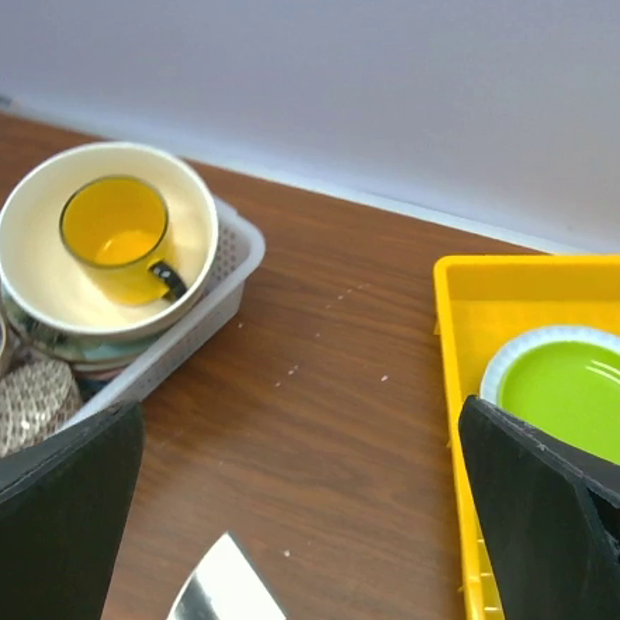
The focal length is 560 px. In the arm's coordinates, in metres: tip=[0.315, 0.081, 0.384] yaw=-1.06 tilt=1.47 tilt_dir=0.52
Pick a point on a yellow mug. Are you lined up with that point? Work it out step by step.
Yellow mug: at (114, 221)
Going straight down, the gripper lands at: (336, 614)
Gap right in the picture ~ -0.185 m
Gap up in the picture ~ 0.298 m
Picture right, in the arm's axes = (cos(yaw), sin(yaw)) = (cos(-1.06), sin(-1.06)) = (0.489, -0.872)
Picture up, in the arm's axes = (-sin(yaw), cos(yaw)) = (0.872, 0.489)
Move = gap right * picture right + gap up * picture up = -0.185 * (0.489, -0.872) + 0.298 * (0.872, 0.489) = (0.169, 0.307) m
New position = tip + move = (0.315, 0.081) + (0.169, 0.307) = (0.484, 0.388) m
Length of the move = sqrt(0.169**2 + 0.307**2) = 0.350 m
Lined up (within 0.02 m)? 0.350 >= 0.02, so no
